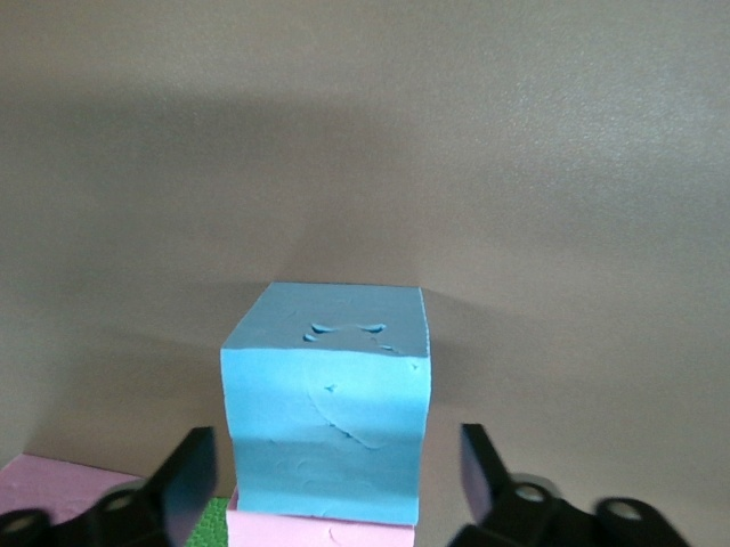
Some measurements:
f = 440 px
In reality, the blue block is 5.9 cm wide.
The distance between the lens and the blue block is 12.5 cm.
